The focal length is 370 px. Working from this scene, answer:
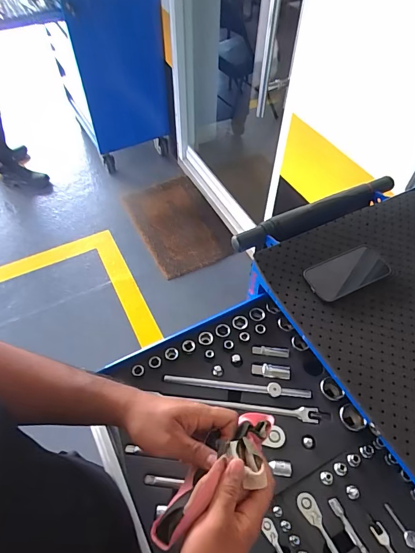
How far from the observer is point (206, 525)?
13.43 inches

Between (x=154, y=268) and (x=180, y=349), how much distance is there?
1.346 m

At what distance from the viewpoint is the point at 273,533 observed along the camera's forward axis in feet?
1.661

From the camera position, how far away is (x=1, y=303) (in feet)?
6.238

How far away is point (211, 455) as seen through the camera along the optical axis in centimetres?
39.1

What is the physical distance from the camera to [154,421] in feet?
1.309

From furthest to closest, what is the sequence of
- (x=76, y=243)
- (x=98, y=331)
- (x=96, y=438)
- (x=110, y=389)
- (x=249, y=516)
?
(x=76, y=243) > (x=98, y=331) > (x=96, y=438) > (x=110, y=389) > (x=249, y=516)

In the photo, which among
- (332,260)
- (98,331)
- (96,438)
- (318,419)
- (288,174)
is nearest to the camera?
(96,438)

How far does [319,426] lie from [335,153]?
1.063m

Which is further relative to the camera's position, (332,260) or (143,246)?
(143,246)

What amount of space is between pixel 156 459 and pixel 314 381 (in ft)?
0.942

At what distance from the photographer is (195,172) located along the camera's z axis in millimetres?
2345

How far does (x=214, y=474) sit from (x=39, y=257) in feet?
6.452

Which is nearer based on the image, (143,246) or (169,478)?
(169,478)

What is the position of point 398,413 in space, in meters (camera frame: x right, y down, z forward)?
(0.270, 0.193, 0.522)

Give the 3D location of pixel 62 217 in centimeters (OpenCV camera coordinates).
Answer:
(-90.2, -36.8, 229.2)

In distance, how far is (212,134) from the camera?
2647 mm

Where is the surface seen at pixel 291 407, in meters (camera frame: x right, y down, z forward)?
(0.139, 0.216, 0.609)

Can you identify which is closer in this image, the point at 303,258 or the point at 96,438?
the point at 96,438

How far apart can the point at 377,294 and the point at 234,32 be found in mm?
2482

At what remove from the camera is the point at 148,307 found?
190.9cm

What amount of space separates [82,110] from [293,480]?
253.9 centimetres

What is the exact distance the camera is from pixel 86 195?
235.9 centimetres
